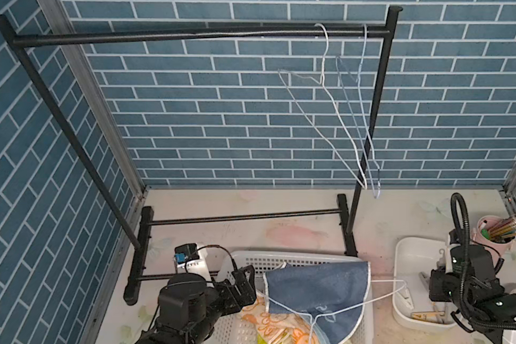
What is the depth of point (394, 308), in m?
0.91
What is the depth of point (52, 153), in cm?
85.0
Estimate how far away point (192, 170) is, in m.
1.23
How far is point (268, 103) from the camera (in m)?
1.05
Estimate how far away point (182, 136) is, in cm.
112.7
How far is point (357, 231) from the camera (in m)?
1.13
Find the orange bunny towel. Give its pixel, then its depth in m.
(297, 334), 0.825 m
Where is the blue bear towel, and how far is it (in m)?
(333, 296), 0.894 m
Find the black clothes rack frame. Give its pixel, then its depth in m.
(141, 226), 1.117 m
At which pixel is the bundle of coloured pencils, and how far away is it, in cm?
(511, 226), 93.3 cm
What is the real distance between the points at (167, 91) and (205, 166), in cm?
25.9
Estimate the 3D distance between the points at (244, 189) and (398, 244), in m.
0.53
